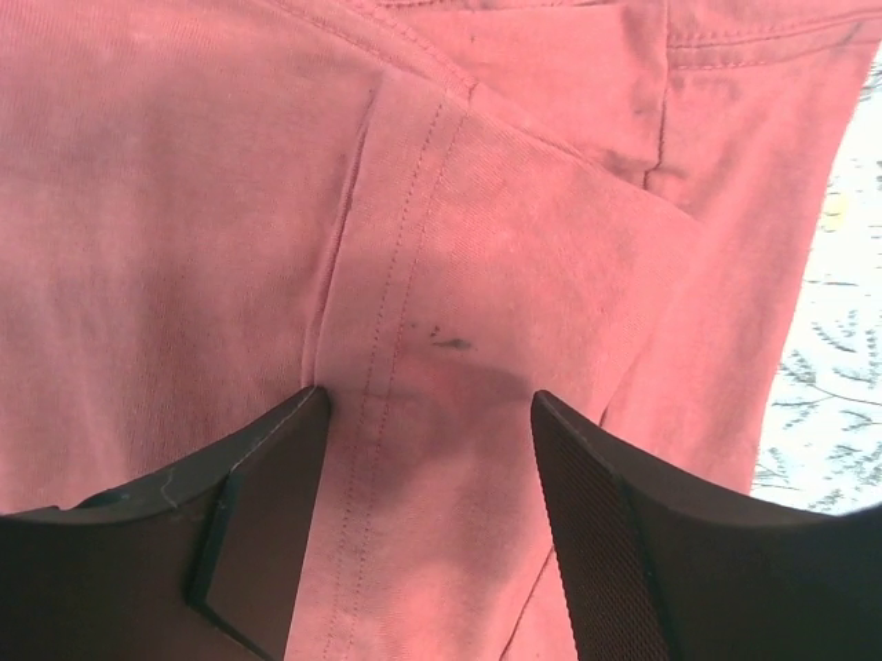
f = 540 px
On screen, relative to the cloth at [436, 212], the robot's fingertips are lower.
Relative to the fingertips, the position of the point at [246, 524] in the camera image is lower.
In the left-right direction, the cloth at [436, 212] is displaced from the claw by 0.1 in right.
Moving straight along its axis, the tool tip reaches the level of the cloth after 1.2 in.
